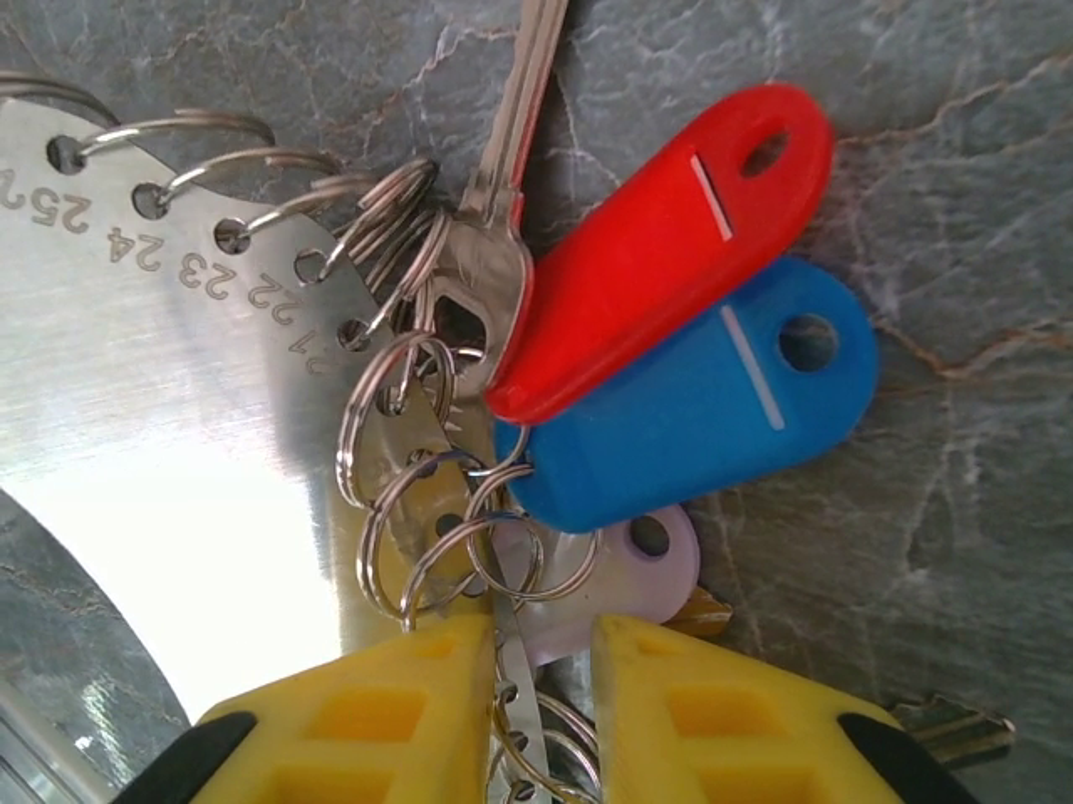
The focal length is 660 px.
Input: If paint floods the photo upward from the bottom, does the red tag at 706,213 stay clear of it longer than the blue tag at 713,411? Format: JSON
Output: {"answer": "yes"}
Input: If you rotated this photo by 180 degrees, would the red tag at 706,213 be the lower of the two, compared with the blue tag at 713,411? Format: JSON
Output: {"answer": "yes"}
